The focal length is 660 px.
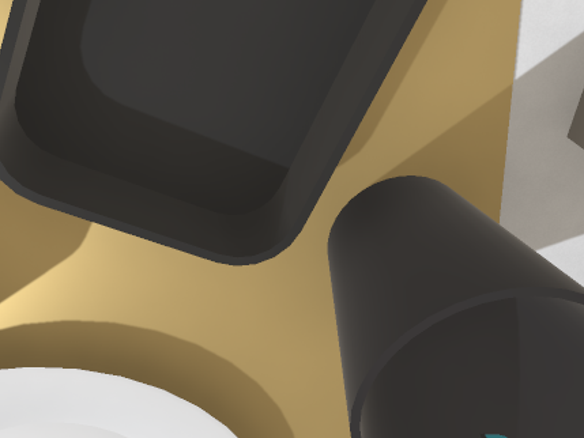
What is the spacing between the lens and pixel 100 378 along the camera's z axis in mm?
269

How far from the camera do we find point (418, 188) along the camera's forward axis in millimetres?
252

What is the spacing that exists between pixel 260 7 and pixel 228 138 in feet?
0.154

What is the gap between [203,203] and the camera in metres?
0.255

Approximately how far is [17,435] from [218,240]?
5.88 inches

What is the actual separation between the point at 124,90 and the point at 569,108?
0.550 feet

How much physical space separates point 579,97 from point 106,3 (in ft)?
0.581

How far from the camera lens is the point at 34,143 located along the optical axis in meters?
0.234

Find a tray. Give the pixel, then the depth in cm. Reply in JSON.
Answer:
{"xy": [199, 75], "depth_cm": 23.2}

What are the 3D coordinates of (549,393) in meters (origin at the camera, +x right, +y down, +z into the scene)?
(0.087, 0.059, 0.229)

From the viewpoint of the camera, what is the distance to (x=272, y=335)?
0.968 feet

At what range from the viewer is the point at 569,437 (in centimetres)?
21.8

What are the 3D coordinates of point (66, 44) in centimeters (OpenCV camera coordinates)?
(-7.5, -5.8, 22.0)

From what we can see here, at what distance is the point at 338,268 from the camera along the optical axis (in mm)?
244

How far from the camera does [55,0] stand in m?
0.213

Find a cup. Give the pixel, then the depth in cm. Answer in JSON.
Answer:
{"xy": [473, 355], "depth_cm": 25.8}
